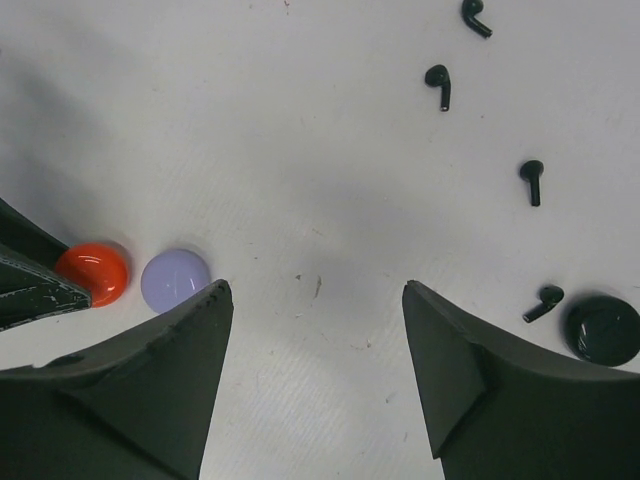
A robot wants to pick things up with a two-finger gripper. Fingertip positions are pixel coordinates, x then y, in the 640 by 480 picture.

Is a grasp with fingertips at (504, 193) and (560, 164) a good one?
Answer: Yes

